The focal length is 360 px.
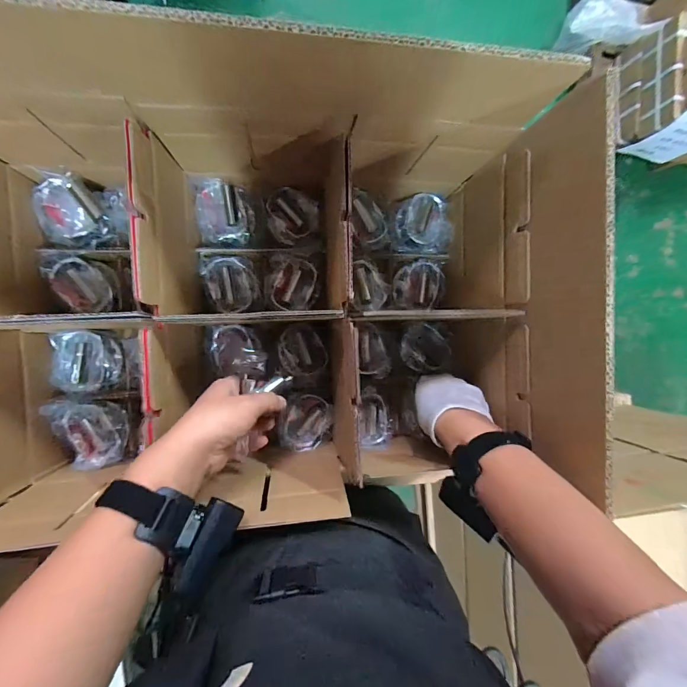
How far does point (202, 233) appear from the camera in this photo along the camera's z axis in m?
0.461

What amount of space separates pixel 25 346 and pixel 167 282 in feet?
0.657

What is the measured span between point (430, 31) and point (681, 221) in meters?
1.253

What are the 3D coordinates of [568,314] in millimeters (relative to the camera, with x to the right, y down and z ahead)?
(199, -26, 318)

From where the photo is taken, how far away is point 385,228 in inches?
19.25

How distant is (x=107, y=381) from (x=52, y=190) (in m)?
0.233

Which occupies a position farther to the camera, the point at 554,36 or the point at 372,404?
the point at 554,36

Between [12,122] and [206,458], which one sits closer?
[206,458]

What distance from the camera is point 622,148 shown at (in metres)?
1.212

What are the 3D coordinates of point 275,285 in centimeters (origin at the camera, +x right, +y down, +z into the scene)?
(-9.1, -7.8, 48.4)

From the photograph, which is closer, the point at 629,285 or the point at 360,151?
the point at 360,151

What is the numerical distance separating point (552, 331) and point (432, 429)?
0.149 meters

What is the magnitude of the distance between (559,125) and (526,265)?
0.124 meters

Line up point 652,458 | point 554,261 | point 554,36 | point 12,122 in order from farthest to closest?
point 554,36
point 652,458
point 12,122
point 554,261

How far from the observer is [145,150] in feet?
1.076

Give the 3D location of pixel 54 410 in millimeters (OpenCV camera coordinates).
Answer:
(-343, 80, 428)

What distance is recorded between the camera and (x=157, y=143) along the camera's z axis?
0.351m

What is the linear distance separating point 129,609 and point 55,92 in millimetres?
483

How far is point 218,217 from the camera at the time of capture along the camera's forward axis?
0.456 m

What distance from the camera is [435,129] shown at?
0.354m

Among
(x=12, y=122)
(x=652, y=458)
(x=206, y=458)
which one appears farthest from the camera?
(x=652, y=458)

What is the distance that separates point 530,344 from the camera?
36.6cm

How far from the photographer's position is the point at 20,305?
0.400 metres
